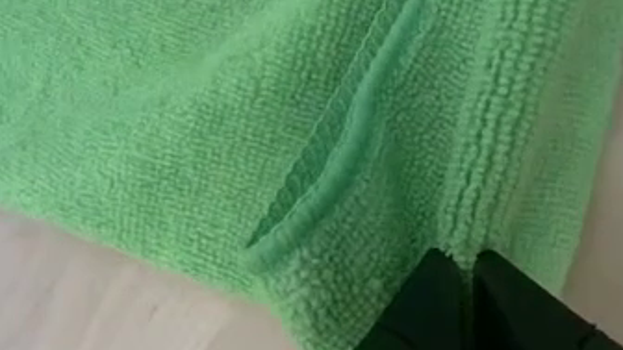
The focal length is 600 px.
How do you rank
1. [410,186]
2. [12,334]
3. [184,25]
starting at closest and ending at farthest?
[410,186] < [184,25] < [12,334]

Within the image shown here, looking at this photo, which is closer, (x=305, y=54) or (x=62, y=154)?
(x=305, y=54)

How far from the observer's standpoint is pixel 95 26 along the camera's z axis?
0.526 feet

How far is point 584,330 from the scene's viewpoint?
0.218 feet

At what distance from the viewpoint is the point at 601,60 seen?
0.12 metres

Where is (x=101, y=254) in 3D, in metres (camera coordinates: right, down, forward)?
(-0.054, 0.021, 0.166)

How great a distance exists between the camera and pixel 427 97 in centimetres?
11.4

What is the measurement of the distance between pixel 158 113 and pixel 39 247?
57 millimetres

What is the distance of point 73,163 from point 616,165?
4.96 inches

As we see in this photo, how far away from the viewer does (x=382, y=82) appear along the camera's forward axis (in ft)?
0.38

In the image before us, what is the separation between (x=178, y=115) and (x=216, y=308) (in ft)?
0.16

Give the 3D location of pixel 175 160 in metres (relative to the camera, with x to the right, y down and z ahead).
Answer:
(-0.030, -0.003, 0.142)

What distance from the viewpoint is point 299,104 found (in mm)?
132

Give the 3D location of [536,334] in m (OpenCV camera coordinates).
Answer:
(0.026, 0.019, 0.067)

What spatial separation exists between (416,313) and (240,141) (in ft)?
0.24

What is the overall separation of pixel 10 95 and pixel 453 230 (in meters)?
0.12

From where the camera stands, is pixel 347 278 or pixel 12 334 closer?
pixel 347 278

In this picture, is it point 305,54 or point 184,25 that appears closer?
point 305,54

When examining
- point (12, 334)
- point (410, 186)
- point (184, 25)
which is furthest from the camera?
point (12, 334)

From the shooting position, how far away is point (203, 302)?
0.15 m

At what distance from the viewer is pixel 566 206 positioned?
0.381 ft

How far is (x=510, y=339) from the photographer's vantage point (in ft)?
0.23

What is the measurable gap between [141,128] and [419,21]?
0.231 feet
